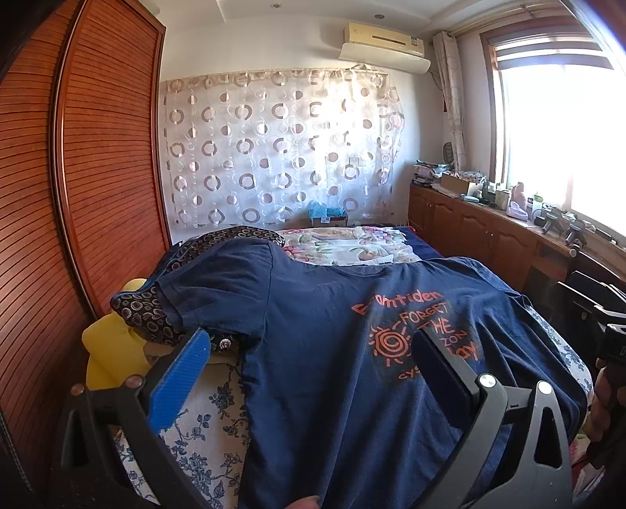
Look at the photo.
The depth at the surface at (196,99) is 1.58 m.
In this image, the depth of the surface at (158,333) is roughly 0.23 m.
Between the surface at (157,174) and the surface at (204,181), the object deeper in the scene is the surface at (204,181).
The surface at (333,158) and the surface at (157,174) are 1.48 m apart.
The distance between the lens and the surface at (195,137) is 1.73 m.
The surface at (234,60) has a depth from the camera of 1.50 m.
The image puts the surface at (333,158) at a depth of 2.01 m.
